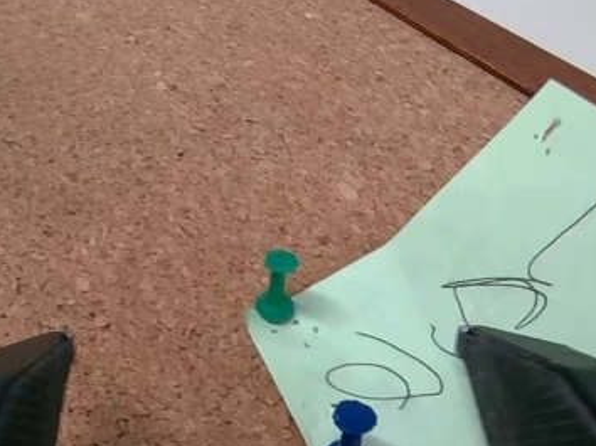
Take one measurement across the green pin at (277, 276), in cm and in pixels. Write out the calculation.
Physical span ≈ 1.5 cm
Opposite edges: (272, 324), (280, 250)
Span in pixels = √((280 - 272)² + (324 - 250)²) = 74 px
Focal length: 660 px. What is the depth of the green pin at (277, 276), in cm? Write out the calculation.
Distance = focal length × physical span / span in pixels = 660 × 1.5 / 74 = 13.4 cm
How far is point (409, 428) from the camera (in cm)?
11.2
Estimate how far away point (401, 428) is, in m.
0.112
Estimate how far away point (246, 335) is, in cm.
12.8
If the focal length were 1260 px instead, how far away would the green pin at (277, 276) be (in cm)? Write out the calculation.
Distance = focal length × physical span / span in pixels = 1260 × 1.5 / 74 = 25.5 cm
